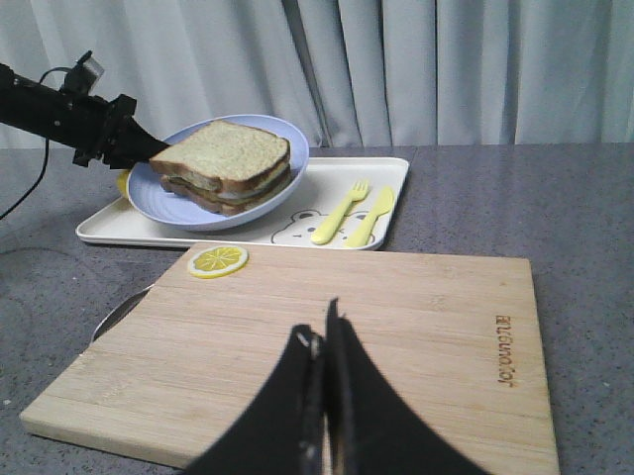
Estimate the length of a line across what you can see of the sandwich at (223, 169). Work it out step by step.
Real span: about 13.7 cm
Edges: (182, 194), (279, 137)
Span in the image = sqrt((279 - 182)^2 + (194 - 137)^2) = 113 px
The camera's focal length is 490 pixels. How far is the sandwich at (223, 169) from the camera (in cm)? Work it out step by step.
Depth = focal length * real span / span in the image = 490 * 13.7 / 113 = 59.4 cm
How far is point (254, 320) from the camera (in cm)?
38.8
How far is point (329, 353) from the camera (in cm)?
9.6
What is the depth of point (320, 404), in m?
0.089
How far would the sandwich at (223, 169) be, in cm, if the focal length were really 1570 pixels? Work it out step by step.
Depth = focal length * real span / span in the image = 1570 * 13.7 / 113 = 190.3 cm
